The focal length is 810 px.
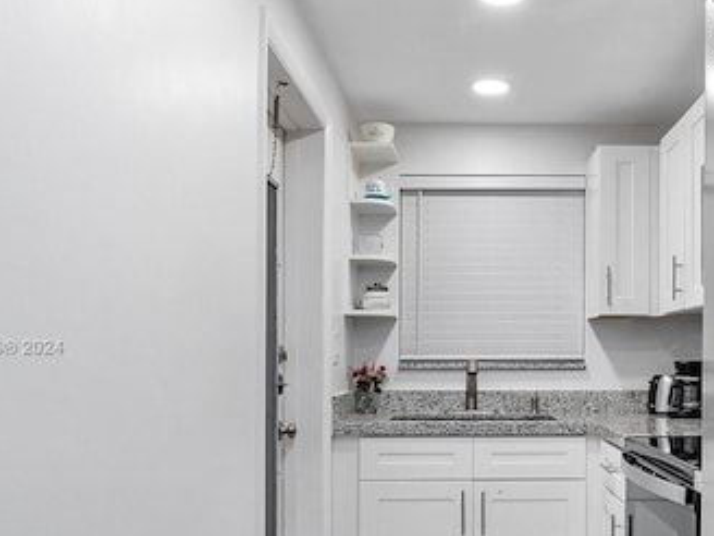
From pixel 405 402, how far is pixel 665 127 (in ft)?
6.33

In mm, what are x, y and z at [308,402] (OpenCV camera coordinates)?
(-182, 521, 3170)

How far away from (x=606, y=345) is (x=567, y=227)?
2.11ft

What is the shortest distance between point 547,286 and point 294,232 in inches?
60.3

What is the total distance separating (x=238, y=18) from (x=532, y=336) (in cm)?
250

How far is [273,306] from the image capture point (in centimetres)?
301

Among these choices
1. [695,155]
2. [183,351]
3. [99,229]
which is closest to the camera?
[99,229]

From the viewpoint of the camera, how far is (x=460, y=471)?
328cm

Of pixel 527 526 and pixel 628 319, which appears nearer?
pixel 527 526

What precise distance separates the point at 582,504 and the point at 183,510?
2096 mm

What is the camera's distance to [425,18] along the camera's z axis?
9.57 feet

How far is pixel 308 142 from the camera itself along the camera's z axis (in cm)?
326

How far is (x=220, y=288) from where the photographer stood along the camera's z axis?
6.19ft

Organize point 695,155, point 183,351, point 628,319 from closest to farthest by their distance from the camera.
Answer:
point 183,351
point 695,155
point 628,319

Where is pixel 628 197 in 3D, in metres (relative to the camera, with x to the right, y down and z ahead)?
(1.27, -0.33, 3.72)

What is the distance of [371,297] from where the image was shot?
3.97 meters

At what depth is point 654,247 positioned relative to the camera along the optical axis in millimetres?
3656

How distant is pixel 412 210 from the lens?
424cm

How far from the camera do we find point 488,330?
4125mm

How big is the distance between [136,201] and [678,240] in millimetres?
2469

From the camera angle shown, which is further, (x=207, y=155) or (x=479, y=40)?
(x=479, y=40)

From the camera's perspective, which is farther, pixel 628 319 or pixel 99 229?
pixel 628 319

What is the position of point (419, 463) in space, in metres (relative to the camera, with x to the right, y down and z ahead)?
(0.26, 0.81, 3.30)
